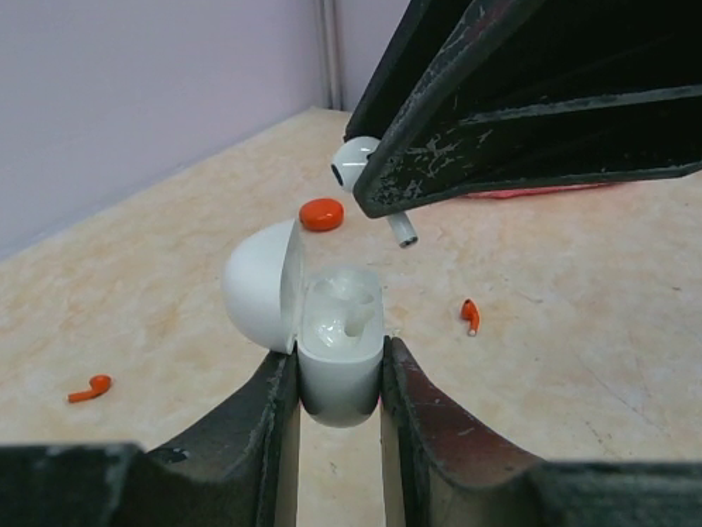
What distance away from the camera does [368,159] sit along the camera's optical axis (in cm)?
14.2

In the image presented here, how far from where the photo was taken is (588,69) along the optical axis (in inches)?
4.48

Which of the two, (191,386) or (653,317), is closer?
(191,386)

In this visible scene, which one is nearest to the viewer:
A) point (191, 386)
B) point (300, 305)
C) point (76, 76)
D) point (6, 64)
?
point (300, 305)

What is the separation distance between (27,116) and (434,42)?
0.60 m

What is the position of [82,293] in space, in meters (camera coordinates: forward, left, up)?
(0.531, 0.263, -0.030)

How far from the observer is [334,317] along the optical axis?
12.9 centimetres

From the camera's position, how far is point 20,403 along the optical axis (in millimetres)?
410

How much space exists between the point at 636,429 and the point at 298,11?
0.79 m

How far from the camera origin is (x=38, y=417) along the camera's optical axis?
15.60 inches

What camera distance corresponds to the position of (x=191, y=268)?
1.822ft

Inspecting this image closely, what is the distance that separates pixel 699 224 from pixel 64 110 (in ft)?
2.28

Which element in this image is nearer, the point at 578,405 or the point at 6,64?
the point at 578,405

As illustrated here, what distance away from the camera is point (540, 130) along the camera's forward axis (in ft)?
0.42

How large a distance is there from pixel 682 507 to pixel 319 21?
99.2 centimetres

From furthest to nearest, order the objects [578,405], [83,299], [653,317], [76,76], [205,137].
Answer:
[205,137], [76,76], [83,299], [653,317], [578,405]

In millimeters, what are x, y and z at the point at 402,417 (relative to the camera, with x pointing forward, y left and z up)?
(94, -9, -26)

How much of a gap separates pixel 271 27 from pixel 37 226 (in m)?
0.46

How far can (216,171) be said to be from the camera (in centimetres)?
76.4

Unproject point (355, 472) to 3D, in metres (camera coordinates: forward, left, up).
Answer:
(0.340, -0.003, -0.131)

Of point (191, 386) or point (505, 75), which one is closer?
point (505, 75)

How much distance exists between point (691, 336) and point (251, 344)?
34.5cm

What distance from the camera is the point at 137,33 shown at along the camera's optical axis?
67.0cm
